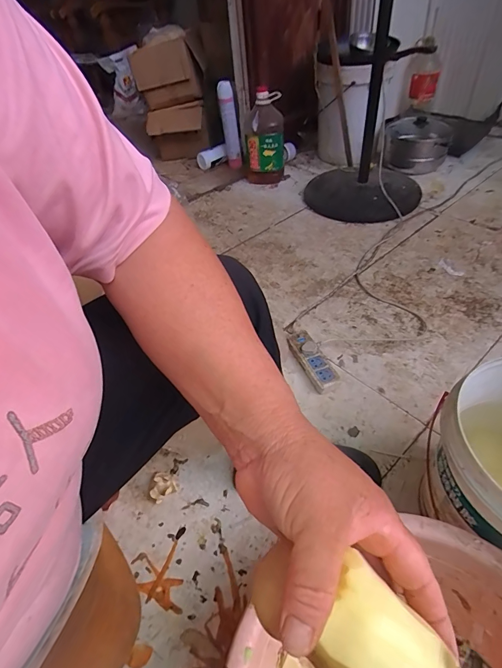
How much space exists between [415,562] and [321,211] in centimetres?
134.1

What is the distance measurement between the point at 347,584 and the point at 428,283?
3.349 feet

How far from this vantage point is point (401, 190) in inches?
55.61

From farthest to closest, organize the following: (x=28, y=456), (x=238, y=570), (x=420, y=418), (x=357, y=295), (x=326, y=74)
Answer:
1. (x=326, y=74)
2. (x=357, y=295)
3. (x=420, y=418)
4. (x=238, y=570)
5. (x=28, y=456)

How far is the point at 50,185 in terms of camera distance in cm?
20.4

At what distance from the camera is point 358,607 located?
0.178 metres

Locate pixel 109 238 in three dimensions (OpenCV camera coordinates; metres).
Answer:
(-0.100, -0.067, 0.259)

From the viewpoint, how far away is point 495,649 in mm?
457

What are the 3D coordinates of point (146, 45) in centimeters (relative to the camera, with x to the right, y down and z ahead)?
(-50.3, -138.4, 176.2)

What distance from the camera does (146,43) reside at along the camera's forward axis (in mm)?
1780

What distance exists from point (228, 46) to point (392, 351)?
1558 millimetres

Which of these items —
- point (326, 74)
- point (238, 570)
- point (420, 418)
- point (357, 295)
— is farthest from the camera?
point (326, 74)

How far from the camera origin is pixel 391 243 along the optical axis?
1221 mm

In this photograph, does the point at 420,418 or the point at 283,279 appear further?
the point at 283,279

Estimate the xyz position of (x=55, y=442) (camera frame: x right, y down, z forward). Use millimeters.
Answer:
(-99, 55, 187)

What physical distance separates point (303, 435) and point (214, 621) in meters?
0.504

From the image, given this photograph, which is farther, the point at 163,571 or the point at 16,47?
the point at 163,571

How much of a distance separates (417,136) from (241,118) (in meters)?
0.785

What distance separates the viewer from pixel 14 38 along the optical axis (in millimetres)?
176

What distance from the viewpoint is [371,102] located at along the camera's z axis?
1.376 metres

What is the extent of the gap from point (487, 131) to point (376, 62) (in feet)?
2.701

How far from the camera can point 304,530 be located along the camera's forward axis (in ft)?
0.583

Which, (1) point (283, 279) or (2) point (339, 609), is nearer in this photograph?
(2) point (339, 609)
